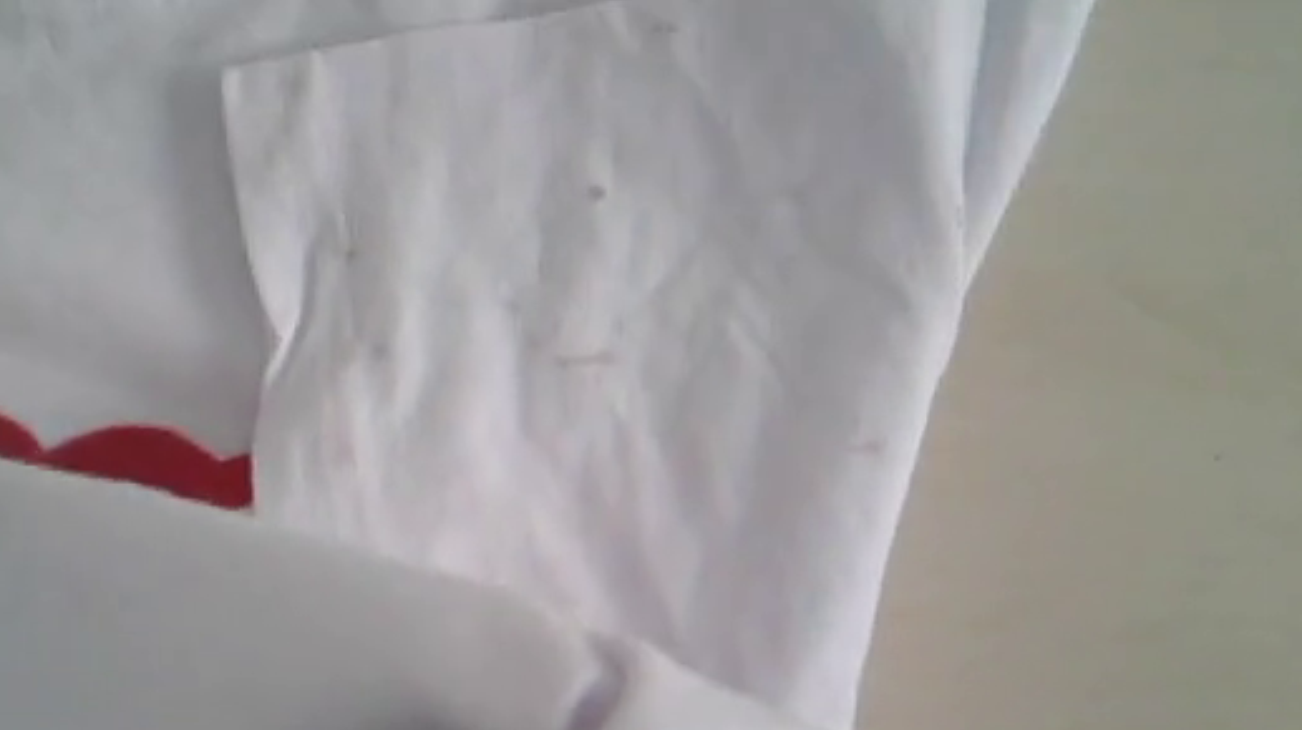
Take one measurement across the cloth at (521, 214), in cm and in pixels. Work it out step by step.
True size ≈ 15.7 cm
Opposite edges: (227, 117), (947, 355)
Size in pixels = √((947 − 227)² + (355 − 117)²) = 758 px
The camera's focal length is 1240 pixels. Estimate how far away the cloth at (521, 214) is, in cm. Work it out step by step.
Depth = focal length × true size / size in pixels = 1240 × 15.7 / 758 = 25.7 cm
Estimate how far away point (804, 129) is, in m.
0.258
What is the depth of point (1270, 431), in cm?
24.8
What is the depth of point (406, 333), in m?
0.253
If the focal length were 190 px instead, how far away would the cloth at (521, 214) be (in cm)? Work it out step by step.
Depth = focal length × true size / size in pixels = 190 × 15.7 / 758 = 3.9 cm
